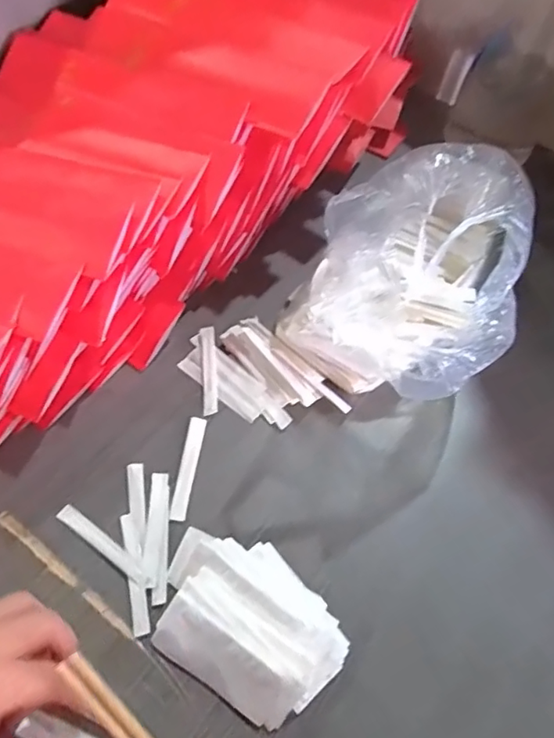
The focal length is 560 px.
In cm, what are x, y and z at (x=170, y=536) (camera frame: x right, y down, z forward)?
(-8.5, 13.4, 44.4)

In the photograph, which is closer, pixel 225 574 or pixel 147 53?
pixel 225 574

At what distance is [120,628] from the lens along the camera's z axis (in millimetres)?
409

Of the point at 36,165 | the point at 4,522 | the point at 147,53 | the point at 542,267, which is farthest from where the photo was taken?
the point at 542,267

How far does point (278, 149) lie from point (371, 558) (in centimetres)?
36.9

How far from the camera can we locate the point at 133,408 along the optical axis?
50.3cm

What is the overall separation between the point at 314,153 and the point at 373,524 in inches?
13.41

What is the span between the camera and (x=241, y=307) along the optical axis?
573mm

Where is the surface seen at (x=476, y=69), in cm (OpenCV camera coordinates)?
(24.9, -37.3, 70.1)

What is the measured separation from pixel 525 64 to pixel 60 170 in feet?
1.786

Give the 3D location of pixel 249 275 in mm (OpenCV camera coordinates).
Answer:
(-30, -99, 594)

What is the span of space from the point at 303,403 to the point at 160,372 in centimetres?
13.9

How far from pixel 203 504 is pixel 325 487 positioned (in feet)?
0.341

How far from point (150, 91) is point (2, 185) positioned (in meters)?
0.165

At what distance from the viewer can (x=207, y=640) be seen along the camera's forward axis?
0.390 meters

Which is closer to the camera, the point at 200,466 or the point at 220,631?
the point at 220,631

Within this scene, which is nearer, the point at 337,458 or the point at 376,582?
the point at 376,582

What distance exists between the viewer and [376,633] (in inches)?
16.75

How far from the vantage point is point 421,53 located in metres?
0.754

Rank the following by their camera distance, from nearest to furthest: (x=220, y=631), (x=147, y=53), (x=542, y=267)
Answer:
(x=220, y=631) → (x=147, y=53) → (x=542, y=267)

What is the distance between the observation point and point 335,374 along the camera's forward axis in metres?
0.511

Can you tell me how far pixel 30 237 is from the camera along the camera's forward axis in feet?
1.541

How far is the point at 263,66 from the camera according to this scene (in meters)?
0.537
